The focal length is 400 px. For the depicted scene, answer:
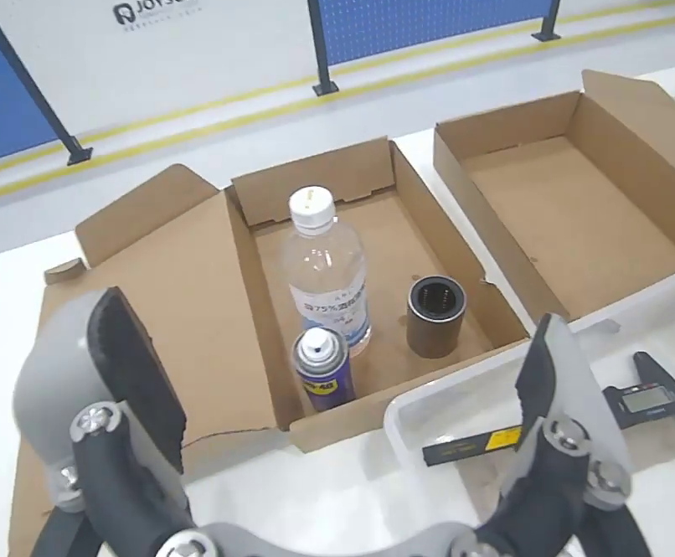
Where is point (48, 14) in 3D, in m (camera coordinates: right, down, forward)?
(-1.353, -1.240, 1.814)

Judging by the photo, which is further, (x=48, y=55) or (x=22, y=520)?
(x=48, y=55)

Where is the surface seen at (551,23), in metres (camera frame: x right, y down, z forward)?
(1.355, -1.621, 2.520)

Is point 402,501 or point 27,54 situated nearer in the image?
point 402,501

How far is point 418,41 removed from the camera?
244.9 centimetres

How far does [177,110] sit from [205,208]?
7.244 ft

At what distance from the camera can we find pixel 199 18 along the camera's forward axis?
6.648 feet

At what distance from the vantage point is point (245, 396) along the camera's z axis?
12.72 inches

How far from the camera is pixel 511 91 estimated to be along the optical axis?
218.4 centimetres

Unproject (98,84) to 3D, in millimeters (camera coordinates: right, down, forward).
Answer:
(-1275, -1038, 2106)

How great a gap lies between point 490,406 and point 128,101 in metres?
2.526

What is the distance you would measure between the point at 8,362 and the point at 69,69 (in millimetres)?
2185

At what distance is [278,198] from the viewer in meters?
0.511

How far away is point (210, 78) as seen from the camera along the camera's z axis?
2263 millimetres

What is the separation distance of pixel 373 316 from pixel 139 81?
2342mm

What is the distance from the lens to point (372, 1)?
2194mm

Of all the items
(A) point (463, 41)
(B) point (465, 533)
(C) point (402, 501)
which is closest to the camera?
(B) point (465, 533)

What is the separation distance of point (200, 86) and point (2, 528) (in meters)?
2.398

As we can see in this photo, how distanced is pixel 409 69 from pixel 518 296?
2.385 meters

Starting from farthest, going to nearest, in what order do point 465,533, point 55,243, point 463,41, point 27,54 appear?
point 463,41 → point 27,54 → point 55,243 → point 465,533

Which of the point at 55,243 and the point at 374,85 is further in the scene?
the point at 374,85

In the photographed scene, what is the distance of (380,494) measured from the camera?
324 millimetres

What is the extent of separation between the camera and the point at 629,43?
94.31 inches
